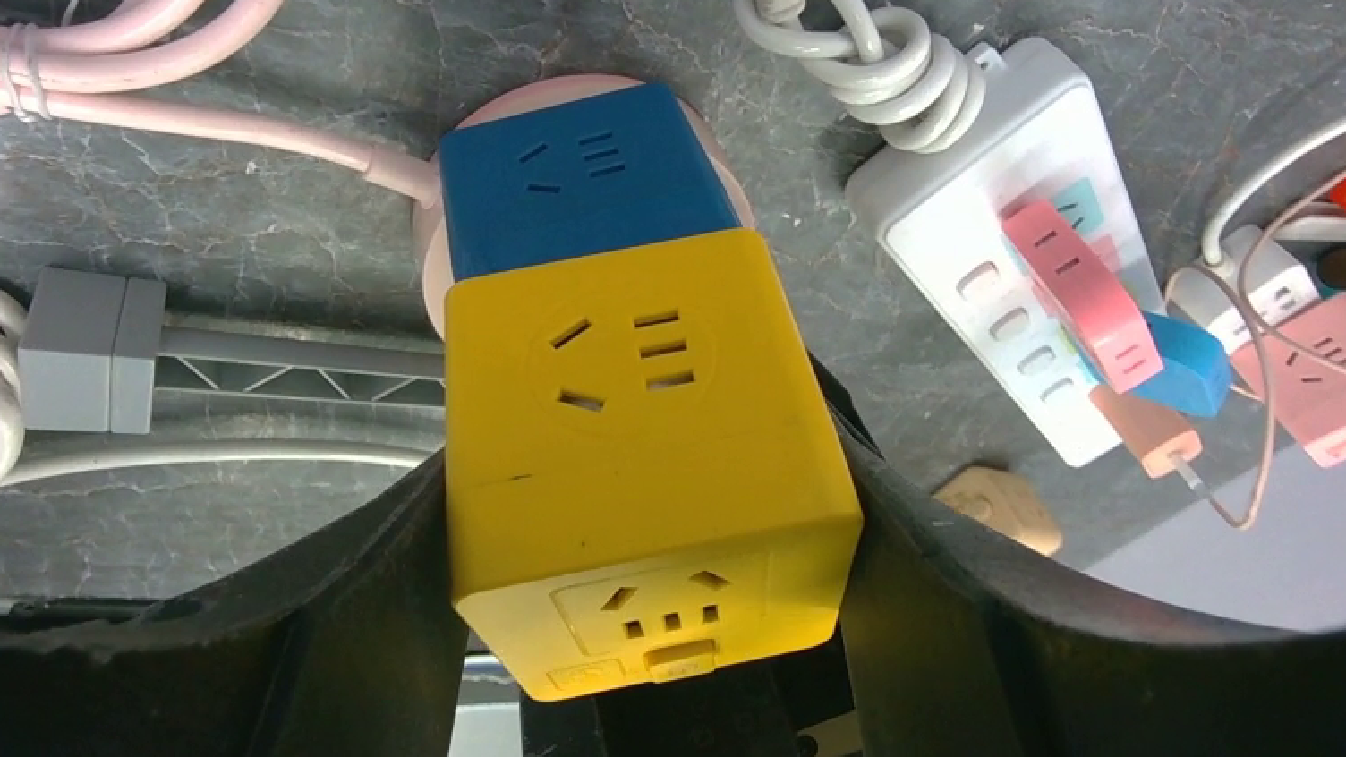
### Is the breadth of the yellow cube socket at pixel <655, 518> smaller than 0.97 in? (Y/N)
N.

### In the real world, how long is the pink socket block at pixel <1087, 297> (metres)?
0.070 m.

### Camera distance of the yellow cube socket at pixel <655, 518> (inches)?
4.3 in.

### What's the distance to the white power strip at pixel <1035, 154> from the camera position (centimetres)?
24.9 cm.

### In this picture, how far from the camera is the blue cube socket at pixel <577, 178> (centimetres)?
15.9 cm.

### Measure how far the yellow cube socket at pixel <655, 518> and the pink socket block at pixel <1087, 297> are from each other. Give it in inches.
7.2 in.

